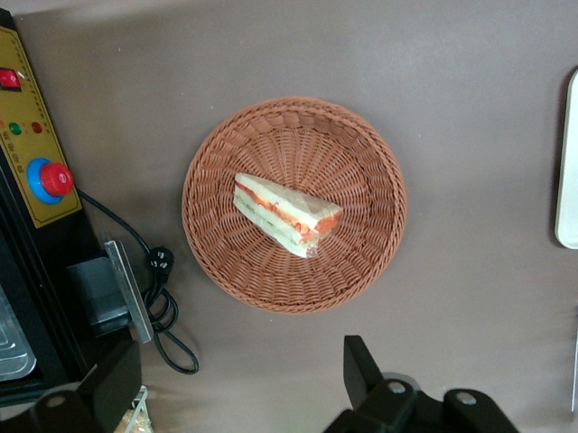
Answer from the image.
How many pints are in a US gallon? 8 pints
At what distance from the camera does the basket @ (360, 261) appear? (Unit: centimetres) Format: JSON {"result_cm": 50.4}
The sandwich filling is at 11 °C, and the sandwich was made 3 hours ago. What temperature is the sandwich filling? 11 °C
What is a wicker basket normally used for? It is used for holding or serving things such as bread or fruit.
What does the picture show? A triangular sandwich sits in a round wicker basket on a grey surface, beside a black and yellow machine with a coiled black cable.
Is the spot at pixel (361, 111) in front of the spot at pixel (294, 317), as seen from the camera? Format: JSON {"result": true}
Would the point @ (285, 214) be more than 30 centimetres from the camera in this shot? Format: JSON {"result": true}
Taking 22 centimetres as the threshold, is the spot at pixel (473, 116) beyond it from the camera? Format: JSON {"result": true}
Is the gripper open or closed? It is open.
